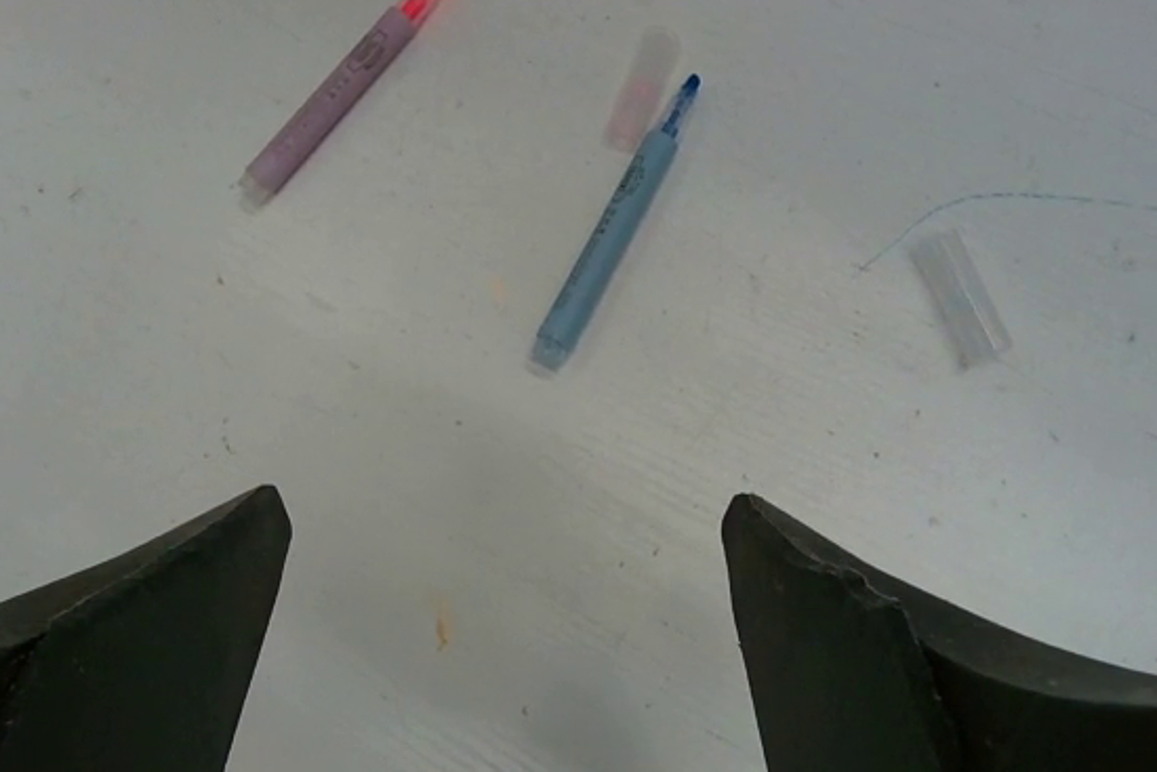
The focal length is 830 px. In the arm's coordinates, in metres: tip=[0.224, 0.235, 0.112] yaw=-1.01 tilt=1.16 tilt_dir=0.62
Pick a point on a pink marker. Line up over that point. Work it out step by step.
Pink marker: pixel (379, 47)
Where the gripper would land: (557, 567)
Error right in the image ≈ -0.060 m
Error up in the image ≈ 0.172 m
Image right, in the arm's axes = (cos(yaw), sin(yaw)) = (cos(-1.01), sin(-1.01)) = (0.532, -0.847)
Image up, in the arm's axes = (-sin(yaw), cos(yaw)) = (0.847, 0.532)
Move = error right × image right + error up × image up = -0.060 × (0.532, -0.847) + 0.172 × (0.847, 0.532) = (0.114, 0.142) m
Goal = tip + move = (0.224, 0.235) + (0.114, 0.142) = (0.338, 0.377) m
Length of the move = √(0.114² + 0.142²) = 0.182 m
Lined up before the move (within 0.02 m)? 0.182 ≥ 0.02, so no
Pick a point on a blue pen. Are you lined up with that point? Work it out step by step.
Blue pen: pixel (575, 303)
Where the gripper would land: (557, 567)
Error right in the image ≈ 0.006 m
Error up in the image ≈ 0.077 m
Image right, in the arm's axes = (cos(yaw), sin(yaw)) = (cos(-1.01), sin(-1.01)) = (0.532, -0.847)
Image up, in the arm's axes = (-sin(yaw), cos(yaw)) = (0.847, 0.532)
Move = error right × image right + error up × image up = 0.006 × (0.532, -0.847) + 0.077 × (0.847, 0.532) = (0.068, 0.036) m
Goal = tip + move = (0.224, 0.235) + (0.068, 0.036) = (0.292, 0.271) m
Length of the move = √(0.068² + 0.036²) = 0.077 m
Lined up (within 0.02 m)? 0.077 ≥ 0.02, so no
